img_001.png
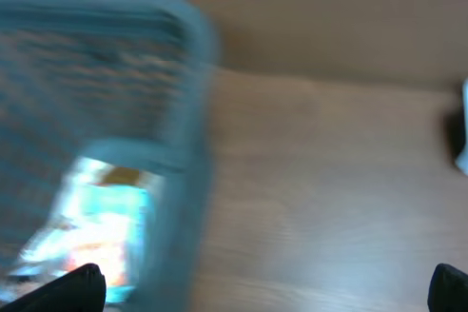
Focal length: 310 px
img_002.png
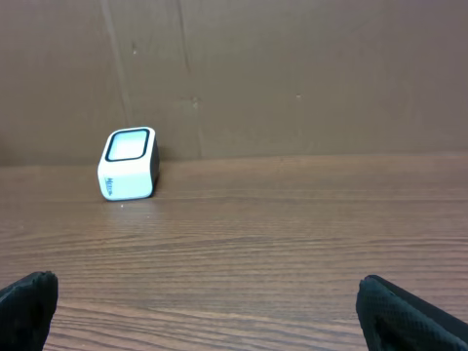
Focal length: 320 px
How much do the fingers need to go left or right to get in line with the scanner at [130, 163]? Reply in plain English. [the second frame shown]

Maybe 5.1 in to the left.

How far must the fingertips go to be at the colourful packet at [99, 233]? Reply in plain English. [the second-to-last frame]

approx 16.1 in

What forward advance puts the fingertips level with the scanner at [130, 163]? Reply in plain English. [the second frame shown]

Approximately 16.0 in.

